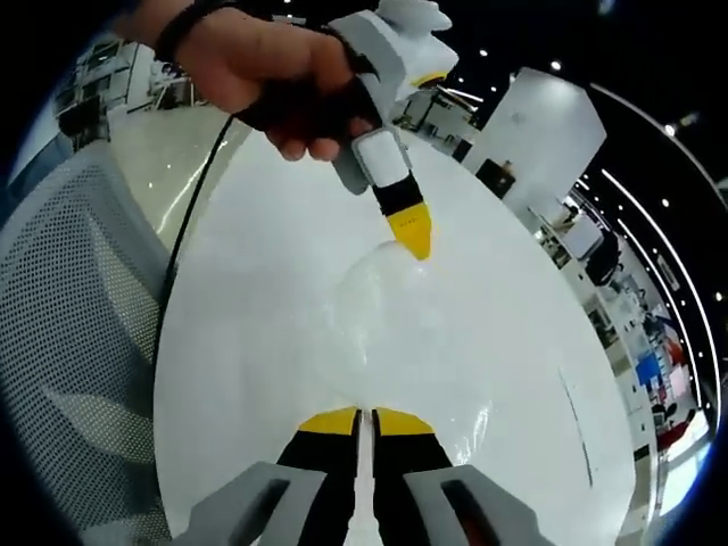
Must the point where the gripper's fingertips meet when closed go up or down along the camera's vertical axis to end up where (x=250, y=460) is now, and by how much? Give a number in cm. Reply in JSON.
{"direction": "down", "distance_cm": 6.9}

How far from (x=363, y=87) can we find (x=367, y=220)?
289 millimetres

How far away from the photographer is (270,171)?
1.223ft

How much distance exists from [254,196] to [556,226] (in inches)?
103.97

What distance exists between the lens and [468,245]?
480 mm

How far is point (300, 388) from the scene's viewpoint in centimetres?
17.7

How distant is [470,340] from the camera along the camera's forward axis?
11.48 inches

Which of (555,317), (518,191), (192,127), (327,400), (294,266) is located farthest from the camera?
(192,127)

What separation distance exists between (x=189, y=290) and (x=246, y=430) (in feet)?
0.455

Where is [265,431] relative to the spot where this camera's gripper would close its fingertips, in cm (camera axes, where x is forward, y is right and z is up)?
(1.5, -8.5, -5.2)

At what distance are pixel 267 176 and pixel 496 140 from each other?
2.814 m

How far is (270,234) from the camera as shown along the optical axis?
27.3cm

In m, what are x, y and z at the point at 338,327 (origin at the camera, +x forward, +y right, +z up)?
(0.230, -0.027, -0.039)

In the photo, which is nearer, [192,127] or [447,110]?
[192,127]

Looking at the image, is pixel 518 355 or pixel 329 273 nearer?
pixel 329 273

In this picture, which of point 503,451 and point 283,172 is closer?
point 503,451

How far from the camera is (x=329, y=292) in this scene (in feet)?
0.829

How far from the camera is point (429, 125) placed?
4580mm

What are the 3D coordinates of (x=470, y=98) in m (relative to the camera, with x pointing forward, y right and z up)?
(3.720, 2.334, 4.205)

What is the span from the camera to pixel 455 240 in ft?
1.534

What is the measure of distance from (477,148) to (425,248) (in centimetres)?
300.1

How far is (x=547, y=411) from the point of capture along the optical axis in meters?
0.259

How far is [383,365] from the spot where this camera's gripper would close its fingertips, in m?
0.098

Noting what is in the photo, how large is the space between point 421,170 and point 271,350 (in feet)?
2.548

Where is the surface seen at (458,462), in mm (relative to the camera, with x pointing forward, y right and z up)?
(164, 85, -161)

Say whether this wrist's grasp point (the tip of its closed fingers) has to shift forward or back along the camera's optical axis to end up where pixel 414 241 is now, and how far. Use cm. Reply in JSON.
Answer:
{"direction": "forward", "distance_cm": 3.1}

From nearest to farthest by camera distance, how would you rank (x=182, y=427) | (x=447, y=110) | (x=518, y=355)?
(x=182, y=427) < (x=518, y=355) < (x=447, y=110)
